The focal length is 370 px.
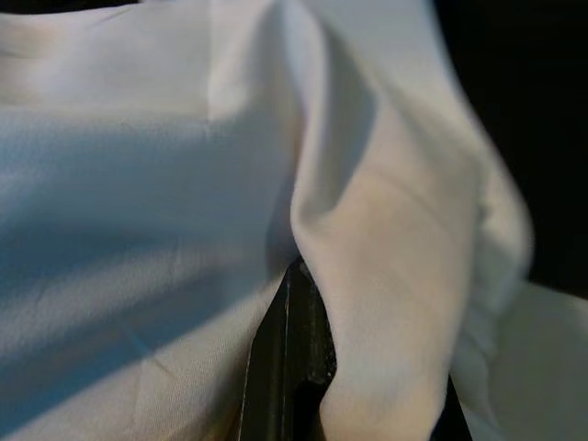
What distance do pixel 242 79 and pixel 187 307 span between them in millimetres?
60

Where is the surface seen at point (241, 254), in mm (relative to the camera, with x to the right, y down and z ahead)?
(-12, 10, 86)

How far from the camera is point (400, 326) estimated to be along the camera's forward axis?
6.3 cm

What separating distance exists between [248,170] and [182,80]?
0.118 ft

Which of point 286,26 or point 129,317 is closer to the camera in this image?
point 129,317

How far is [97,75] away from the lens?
0.10 meters

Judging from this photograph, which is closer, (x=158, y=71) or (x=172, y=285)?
(x=172, y=285)

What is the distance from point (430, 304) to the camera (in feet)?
0.22

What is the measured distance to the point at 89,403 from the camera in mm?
69

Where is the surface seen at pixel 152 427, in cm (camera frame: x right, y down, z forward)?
(-2.6, 4.0, 6.9)

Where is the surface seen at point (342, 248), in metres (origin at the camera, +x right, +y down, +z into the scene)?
(0.010, 0.007, 0.074)

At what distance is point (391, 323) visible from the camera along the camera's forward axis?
6.3cm

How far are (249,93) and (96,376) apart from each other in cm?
7.3

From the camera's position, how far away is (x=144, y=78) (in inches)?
4.04

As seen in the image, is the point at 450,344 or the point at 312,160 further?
the point at 312,160

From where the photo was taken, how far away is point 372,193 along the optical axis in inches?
3.47

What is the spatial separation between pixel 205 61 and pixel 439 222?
0.08 meters

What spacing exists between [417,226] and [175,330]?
56 mm

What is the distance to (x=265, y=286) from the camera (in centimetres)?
8.5

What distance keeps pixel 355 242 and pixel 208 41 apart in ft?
0.26

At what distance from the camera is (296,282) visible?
71 millimetres
